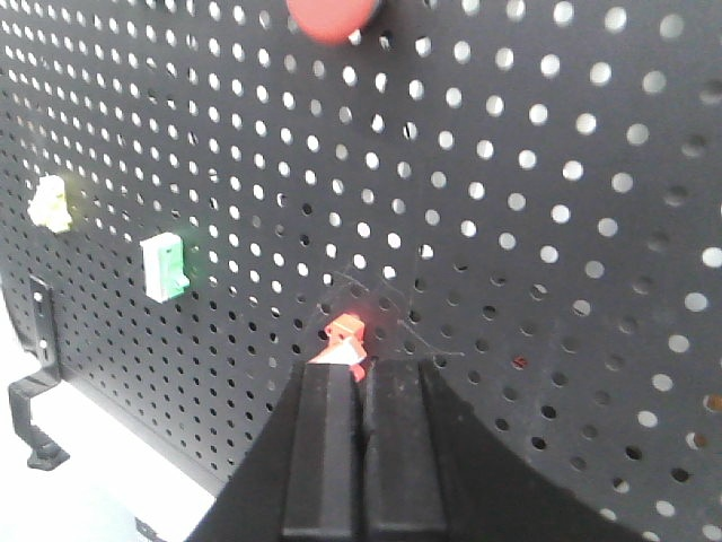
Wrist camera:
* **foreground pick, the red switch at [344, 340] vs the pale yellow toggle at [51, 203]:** The red switch.
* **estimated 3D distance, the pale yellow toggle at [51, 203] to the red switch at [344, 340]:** 24.7 cm.
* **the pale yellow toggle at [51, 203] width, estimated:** 2.7 cm.
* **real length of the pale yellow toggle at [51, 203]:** 3.7 cm.
